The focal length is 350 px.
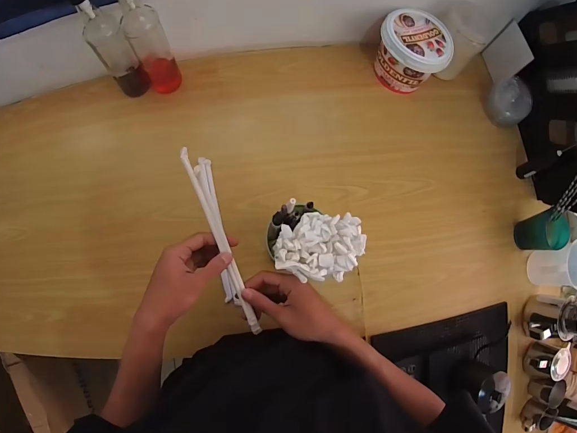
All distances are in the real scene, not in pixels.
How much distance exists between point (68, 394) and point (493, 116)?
120.2 cm

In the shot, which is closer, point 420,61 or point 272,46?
point 420,61

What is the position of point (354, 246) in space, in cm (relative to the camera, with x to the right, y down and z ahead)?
(6.3, 2.8, 32.4)

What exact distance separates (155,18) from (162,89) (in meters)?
0.192

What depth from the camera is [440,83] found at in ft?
2.108

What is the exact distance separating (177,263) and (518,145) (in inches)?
28.81

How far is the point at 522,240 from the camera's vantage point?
0.574 m

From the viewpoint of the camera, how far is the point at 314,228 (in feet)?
1.067

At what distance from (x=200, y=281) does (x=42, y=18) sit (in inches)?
17.94

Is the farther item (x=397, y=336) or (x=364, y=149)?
(x=364, y=149)

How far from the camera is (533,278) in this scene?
57.9 centimetres

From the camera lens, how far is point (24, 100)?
0.572 meters

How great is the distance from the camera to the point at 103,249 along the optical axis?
55.3 centimetres

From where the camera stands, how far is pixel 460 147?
0.630 meters

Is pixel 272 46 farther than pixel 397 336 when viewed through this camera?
Yes

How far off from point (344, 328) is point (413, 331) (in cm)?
20.2

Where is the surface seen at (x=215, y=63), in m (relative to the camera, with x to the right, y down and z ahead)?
(-0.141, -0.304, 0.628)

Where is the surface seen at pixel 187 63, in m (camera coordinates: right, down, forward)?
(-0.197, -0.309, 0.623)

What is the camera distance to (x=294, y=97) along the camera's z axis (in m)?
0.627

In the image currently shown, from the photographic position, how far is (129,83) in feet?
1.814

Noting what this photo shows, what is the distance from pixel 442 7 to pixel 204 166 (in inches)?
20.98
